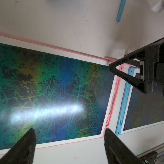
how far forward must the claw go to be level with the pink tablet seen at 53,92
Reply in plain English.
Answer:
Counting only the direction the gripper points, the pink tablet seen at 53,92 is ahead of the jaw tips by 8.5 cm.
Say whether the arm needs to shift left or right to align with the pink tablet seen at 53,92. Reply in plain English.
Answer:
The lateral correction needed for the pink tablet seen at 53,92 is to the left.
